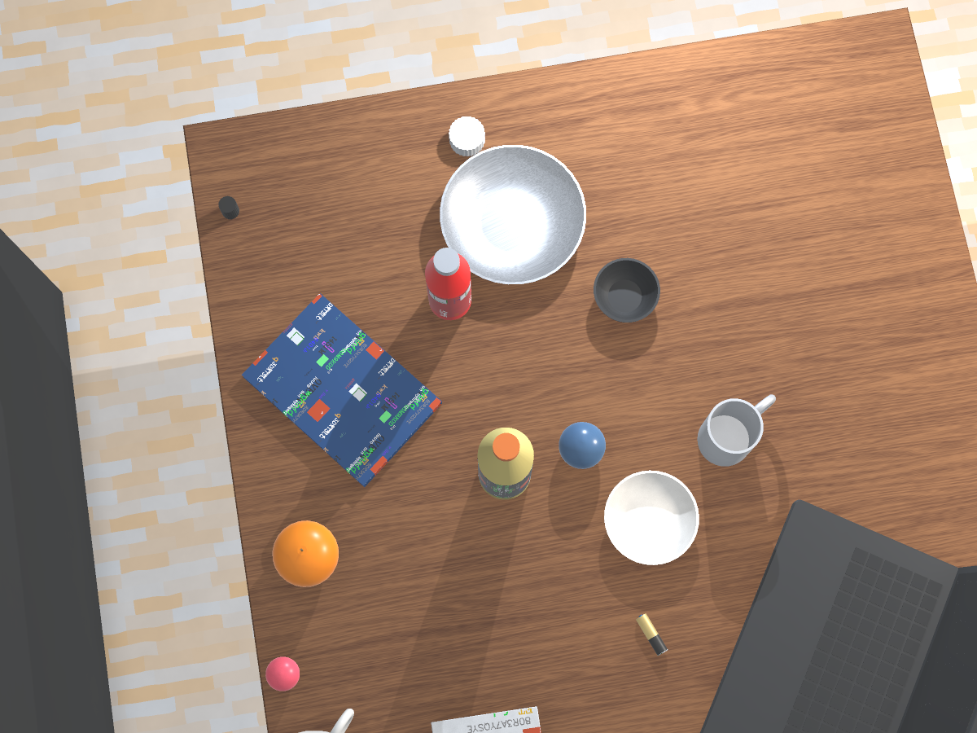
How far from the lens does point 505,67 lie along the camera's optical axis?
9.029ft

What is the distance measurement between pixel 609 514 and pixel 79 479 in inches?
40.31

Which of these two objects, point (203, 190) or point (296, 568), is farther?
point (203, 190)

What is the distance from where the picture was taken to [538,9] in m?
2.776

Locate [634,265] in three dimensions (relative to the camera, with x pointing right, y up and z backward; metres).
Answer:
(0.182, 0.126, -1.983)

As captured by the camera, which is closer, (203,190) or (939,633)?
(939,633)

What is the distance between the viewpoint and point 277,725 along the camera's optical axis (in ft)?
6.174

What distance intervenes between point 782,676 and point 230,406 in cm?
74.1

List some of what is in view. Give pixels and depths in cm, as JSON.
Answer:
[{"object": "laptop", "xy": [852, 638], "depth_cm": 189.1}, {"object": "battery", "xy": [651, 634], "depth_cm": 189.1}]

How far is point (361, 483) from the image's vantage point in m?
1.931

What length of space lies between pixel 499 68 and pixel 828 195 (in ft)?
2.902

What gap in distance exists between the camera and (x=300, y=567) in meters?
1.855

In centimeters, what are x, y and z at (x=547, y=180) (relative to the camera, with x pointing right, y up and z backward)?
(7.5, 23.5, -201.8)

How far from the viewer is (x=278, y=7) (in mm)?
2777

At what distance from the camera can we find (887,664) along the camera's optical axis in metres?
1.884

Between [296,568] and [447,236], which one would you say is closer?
[296,568]

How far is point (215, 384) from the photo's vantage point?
2628 millimetres

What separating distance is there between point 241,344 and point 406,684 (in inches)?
18.30
